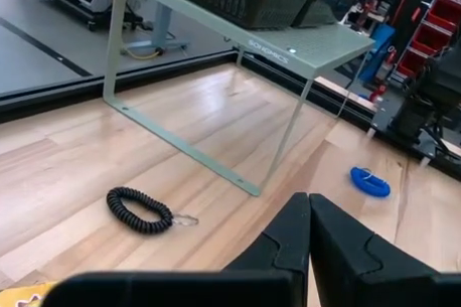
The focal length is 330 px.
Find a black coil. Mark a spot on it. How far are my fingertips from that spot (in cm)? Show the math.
Where the fingertips would meet: at (309, 210), depth ≈ 11.0 cm
Black coil: at (148, 227), depth ≈ 26.2 cm
Ahead = object depth - fingertip depth = 26.2 - 11.0 = 15.2 cm
Right of the fingertips ≈ -11.6 cm
Down from the fingertips ≈ 4.1 cm
Distance = sqrt(ahead^2 + right^2 + down^2) = sqrt(15.2^2 + (-11.6)^2 + 4.1^2) = 19.6 cm
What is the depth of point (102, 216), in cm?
26.1
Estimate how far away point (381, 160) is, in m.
0.53
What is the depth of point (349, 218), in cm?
8.4
